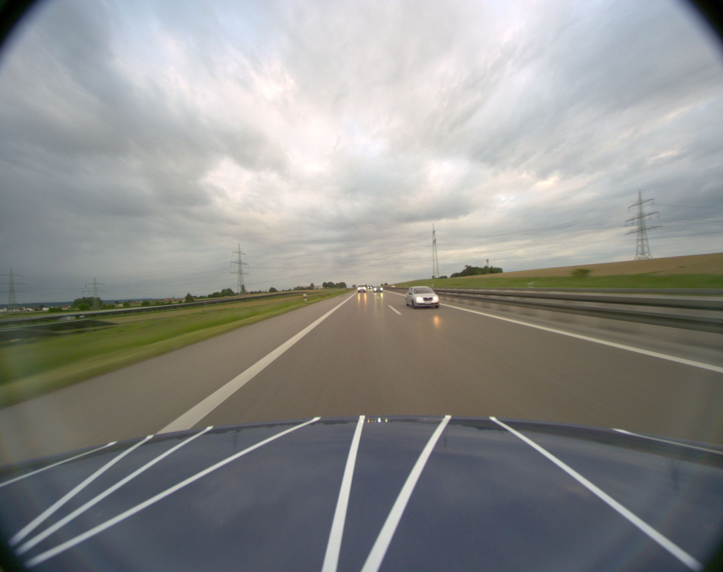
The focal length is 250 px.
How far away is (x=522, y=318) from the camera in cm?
1111

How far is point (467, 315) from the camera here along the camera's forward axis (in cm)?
1265

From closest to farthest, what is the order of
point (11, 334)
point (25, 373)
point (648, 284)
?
point (25, 373)
point (648, 284)
point (11, 334)

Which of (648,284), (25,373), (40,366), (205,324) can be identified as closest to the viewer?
(25,373)

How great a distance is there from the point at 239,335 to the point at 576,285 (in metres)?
37.7

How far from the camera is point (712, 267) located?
140ft

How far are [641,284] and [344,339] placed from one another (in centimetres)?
3212

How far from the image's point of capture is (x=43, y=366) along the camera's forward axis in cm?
604

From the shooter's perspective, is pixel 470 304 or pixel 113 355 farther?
pixel 470 304

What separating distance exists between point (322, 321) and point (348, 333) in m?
3.71

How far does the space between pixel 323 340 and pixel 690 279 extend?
3430cm

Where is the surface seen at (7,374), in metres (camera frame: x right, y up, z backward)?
(-7.19, -1.72, -5.14)

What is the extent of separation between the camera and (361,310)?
1672 cm

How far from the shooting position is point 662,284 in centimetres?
2286

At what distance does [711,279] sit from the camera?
22.0 m

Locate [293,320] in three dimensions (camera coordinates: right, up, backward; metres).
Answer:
(-3.58, -1.63, -13.00)

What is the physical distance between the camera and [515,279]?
2022 inches

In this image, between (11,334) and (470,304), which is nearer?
(470,304)

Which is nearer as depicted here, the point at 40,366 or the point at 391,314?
the point at 40,366

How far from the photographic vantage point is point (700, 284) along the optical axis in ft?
69.9

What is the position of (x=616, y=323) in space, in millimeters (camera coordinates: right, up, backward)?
(7012, -965, -7024)

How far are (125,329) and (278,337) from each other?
1815 inches

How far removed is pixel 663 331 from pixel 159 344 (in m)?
14.3
